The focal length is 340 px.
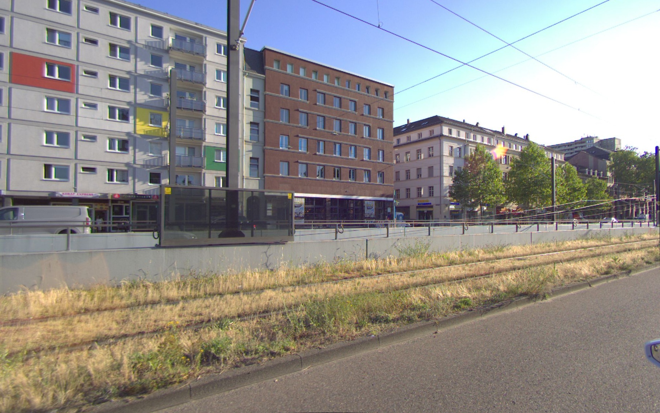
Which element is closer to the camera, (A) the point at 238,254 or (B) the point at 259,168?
(A) the point at 238,254

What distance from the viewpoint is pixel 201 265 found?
7.32 meters

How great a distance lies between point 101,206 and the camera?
33.0 metres

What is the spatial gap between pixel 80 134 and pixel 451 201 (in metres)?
52.8

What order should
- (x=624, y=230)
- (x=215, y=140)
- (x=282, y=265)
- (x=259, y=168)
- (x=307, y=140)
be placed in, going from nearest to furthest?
(x=282, y=265) → (x=624, y=230) → (x=215, y=140) → (x=259, y=168) → (x=307, y=140)

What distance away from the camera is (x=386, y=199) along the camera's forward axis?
5073cm

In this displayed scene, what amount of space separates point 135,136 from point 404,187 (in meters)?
46.7

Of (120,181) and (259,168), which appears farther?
(259,168)

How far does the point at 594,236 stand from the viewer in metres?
18.3

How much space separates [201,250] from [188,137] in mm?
30748

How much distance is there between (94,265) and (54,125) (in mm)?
31007

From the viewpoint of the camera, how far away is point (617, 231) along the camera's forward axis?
2026 centimetres

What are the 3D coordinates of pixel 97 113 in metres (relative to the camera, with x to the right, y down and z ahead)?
(-21.35, -8.29, 30.69)

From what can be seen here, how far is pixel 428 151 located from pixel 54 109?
5375 centimetres

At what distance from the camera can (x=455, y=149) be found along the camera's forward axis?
60.7 m

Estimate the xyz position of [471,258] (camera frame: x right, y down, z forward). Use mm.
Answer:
(4359, 1511, 10643)

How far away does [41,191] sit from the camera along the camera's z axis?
28510 millimetres

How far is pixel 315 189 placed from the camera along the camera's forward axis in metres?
43.3

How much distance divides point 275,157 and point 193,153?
9.17 meters

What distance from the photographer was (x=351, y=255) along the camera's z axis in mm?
9679

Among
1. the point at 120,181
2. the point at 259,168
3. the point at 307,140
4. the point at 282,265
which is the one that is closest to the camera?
the point at 282,265

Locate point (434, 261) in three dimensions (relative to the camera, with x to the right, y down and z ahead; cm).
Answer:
(298, 147, 990)
